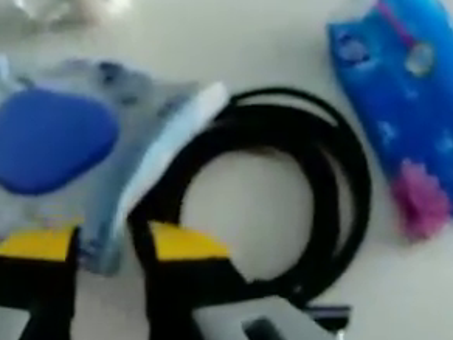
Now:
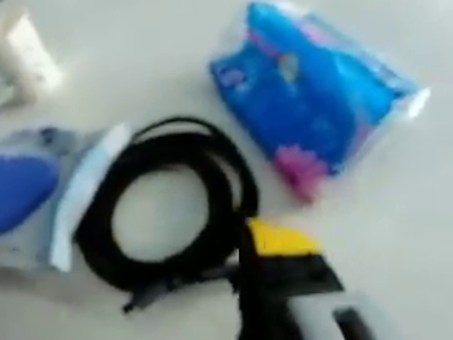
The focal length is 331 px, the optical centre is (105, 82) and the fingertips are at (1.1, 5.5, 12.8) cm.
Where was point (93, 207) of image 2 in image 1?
[162, 183]
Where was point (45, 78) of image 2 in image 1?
out of view
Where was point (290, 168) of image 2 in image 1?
[413, 194]
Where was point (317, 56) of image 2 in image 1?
out of view
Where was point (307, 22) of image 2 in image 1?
[442, 8]
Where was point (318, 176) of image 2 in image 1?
[442, 213]
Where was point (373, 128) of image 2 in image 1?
out of view
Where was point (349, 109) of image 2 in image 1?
out of view
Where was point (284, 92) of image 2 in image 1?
[413, 89]
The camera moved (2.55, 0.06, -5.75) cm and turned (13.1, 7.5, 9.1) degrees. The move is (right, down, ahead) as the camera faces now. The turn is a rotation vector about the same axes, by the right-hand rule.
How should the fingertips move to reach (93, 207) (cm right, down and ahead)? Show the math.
In image 1: (162, 183)
Lens distortion: small
Without the rotation = (162, 183) rotated by (-13.1, -7.5, -9.1) degrees = (144, 262)
Shift in y = 262 - 207 = 55 px
Pixels from centre = 262 - 82 = 180 px
Depth = (focal length · move down - pixels from centre · move ahead) / shift = (331 · 0.06 - 180 · (-5.75)) / 55 = (19.86 - (-1035)) / 55 = 1054.86 / 55 = 19.2 cm
Right of the camera ≈ -0.7 cm
Down from the camera ≈ 7.7 cm
Offset = (right, down, depth) - fingertips = (-0.7, 7.7, 19.2) - (1.1, 5.5, 12.8) = (-1.8, 2.2, 6.4) cm
Would closing now pinch that exact spot? no
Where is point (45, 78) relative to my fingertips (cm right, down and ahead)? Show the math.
In image 1: out of view, so can't triangulate
Depth by eye ≈ 34.1 cm
Right of the camera = (x - centre x) · depth / focal length = (45 - 105) · 34.1 / 331 = -6.2 cm
Down from the camera = (y - centre y) · depth / focal length = (78 - 82) · 34.1 / 331 = -0.4 cm
Offset = (right, down, depth) - fingertips = (-6.2, -0.4, 34.1) - (1.1, 5.5, 12.8) = (-7.3, -5.9, 21.3) cm
Would closing now pinch that exact spot? no
